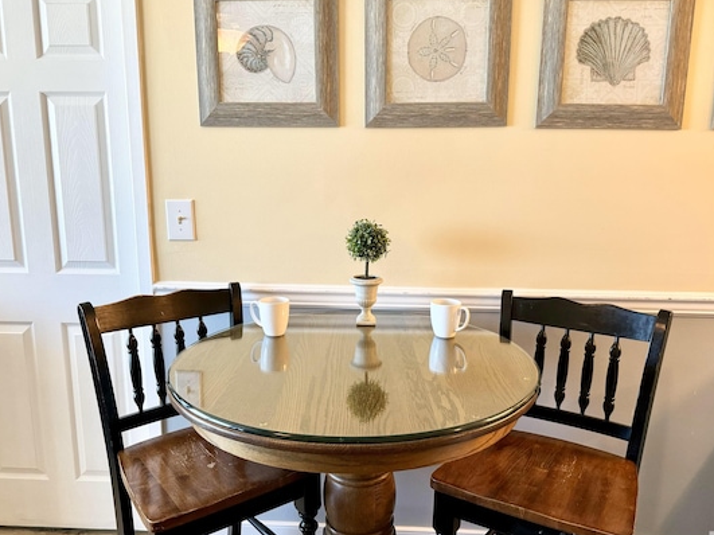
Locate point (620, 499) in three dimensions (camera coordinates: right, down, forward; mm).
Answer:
(598, 526, 1253)

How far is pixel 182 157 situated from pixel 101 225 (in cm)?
38

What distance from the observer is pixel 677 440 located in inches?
69.7

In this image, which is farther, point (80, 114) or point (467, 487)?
point (80, 114)

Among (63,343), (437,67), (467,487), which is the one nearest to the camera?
(467,487)

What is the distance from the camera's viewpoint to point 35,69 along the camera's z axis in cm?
176

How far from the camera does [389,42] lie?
63.8 inches

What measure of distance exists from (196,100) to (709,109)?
1507 mm

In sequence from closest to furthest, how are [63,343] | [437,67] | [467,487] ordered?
[467,487], [437,67], [63,343]

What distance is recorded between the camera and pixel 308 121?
1.67 m

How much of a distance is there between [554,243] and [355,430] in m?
1.01

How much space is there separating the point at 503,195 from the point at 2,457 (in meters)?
1.96

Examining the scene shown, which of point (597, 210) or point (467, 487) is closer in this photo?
point (467, 487)

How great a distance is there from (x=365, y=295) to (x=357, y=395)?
453 millimetres

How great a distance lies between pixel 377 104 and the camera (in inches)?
64.9

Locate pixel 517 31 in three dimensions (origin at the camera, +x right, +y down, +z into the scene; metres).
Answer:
(0.46, -0.68, 1.60)

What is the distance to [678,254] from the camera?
5.52 feet

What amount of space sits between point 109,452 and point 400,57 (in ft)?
4.40

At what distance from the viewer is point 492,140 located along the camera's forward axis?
5.44ft

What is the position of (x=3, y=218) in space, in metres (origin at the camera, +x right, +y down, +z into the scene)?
(-1.16, -0.16, 1.85)

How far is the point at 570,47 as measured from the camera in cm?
159

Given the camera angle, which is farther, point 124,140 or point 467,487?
point 124,140

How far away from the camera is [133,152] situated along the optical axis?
1.72 meters
